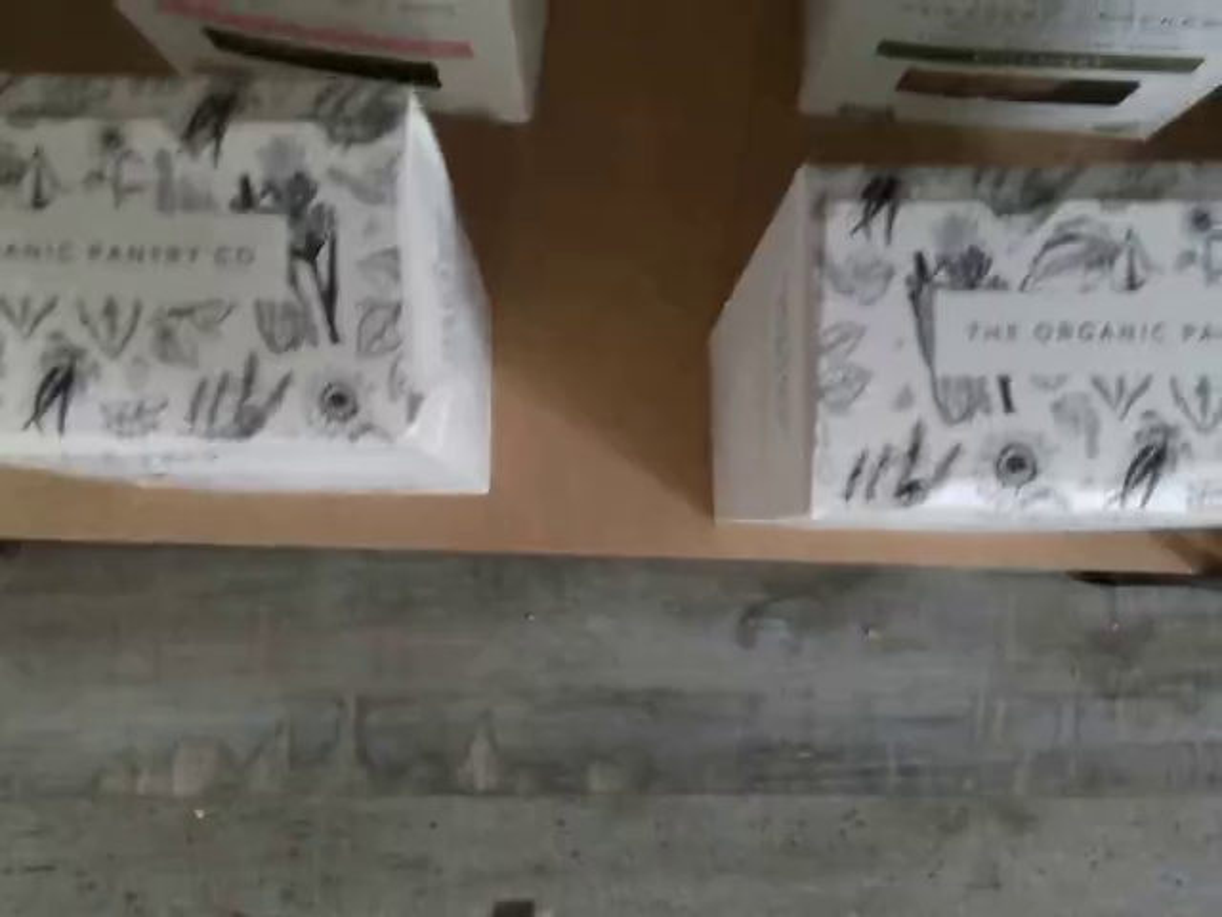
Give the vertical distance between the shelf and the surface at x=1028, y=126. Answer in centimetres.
0.0
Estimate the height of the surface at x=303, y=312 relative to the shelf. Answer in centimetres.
18.5
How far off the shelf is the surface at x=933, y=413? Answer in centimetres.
18.7
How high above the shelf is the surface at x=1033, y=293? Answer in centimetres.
18.8
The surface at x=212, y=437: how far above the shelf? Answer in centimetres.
18.2
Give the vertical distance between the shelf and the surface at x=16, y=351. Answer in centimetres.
18.4
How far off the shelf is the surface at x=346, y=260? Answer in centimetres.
18.6
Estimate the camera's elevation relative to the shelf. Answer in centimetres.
38.7
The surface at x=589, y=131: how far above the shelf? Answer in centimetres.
0.0
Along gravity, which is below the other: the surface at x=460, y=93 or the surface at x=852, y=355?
surface at x=460, y=93
